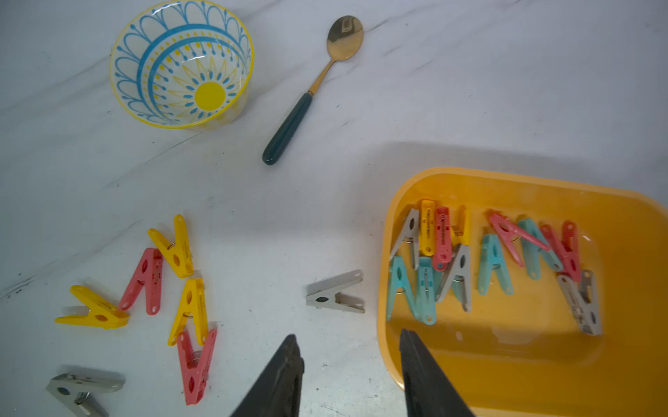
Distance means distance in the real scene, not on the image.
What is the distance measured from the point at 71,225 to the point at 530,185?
1.366 ft

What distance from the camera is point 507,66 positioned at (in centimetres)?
27.3

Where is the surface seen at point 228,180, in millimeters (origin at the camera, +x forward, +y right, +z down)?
(239, -117, -28)

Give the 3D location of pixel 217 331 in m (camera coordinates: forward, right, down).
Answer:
(0.216, -0.116, 0.106)

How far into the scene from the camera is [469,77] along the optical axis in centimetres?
26.9

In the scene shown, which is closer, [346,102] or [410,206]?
[410,206]

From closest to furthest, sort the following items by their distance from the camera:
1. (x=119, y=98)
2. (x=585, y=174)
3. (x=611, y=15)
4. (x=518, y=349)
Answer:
(x=119, y=98) < (x=518, y=349) < (x=585, y=174) < (x=611, y=15)

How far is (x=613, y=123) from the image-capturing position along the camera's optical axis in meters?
0.263

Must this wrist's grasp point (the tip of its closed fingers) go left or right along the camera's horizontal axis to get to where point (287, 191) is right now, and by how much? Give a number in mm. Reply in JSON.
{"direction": "left", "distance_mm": 56}

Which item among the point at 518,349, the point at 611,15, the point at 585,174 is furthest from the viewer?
the point at 611,15

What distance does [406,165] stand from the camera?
0.248 metres

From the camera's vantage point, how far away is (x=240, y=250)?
0.749 feet

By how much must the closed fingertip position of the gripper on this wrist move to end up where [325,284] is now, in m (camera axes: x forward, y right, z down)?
(0.132, -0.017, 0.018)

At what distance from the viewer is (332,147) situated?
0.815 ft

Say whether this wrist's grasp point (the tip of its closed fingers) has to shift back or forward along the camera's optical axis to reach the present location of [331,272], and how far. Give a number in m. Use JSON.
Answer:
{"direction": "forward", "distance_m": 0.133}

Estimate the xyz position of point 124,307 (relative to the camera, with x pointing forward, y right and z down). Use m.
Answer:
(0.212, -0.198, 0.083)

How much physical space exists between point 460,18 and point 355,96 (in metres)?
0.163

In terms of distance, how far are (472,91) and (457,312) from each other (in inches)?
8.83

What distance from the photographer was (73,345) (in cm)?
20.9

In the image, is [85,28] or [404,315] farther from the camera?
[85,28]

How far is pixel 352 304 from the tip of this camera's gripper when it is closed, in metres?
0.134

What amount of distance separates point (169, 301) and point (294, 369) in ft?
0.661

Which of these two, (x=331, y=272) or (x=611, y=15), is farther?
(x=611, y=15)

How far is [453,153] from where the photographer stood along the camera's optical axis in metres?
0.251

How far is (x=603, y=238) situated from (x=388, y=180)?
215 mm

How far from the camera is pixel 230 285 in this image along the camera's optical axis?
0.731 feet
